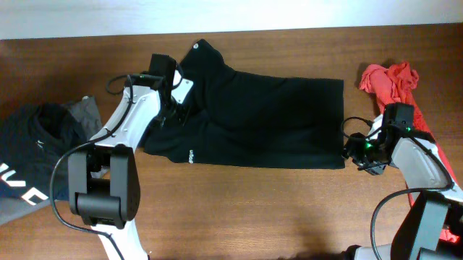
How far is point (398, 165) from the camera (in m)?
0.612
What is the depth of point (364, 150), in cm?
78.3
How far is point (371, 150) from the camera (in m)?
0.758
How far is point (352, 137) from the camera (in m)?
0.827
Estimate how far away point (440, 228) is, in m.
0.440
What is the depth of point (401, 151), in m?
0.607
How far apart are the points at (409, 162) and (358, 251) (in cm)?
22.4
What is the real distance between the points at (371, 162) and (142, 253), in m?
0.549
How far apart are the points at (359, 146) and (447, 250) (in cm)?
37.5
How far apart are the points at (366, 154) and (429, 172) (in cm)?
26.0
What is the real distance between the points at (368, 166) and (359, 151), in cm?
4.3
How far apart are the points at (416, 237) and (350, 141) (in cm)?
40.0
